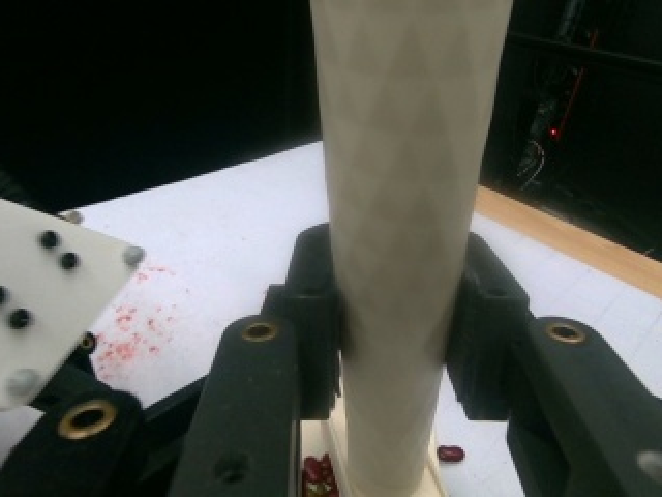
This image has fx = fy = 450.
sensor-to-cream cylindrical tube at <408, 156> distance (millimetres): 62
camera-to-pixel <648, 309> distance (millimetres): 326
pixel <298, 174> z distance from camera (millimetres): 483
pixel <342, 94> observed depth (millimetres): 61
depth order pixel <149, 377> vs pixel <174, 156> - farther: pixel <174, 156>
